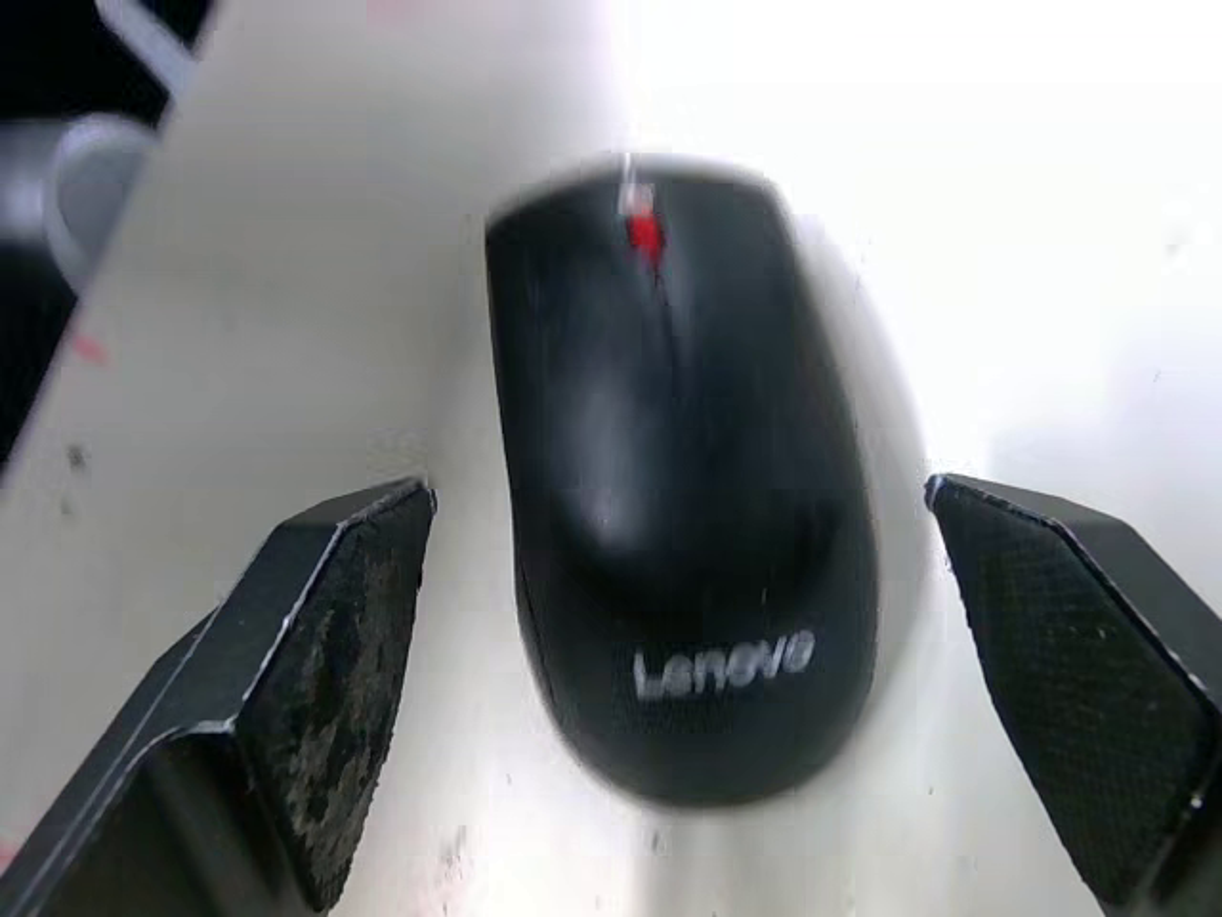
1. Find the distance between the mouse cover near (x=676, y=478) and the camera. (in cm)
About 10.6 cm
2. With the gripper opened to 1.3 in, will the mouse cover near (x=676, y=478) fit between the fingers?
No
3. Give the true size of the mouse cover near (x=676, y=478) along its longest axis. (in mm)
About 103 mm
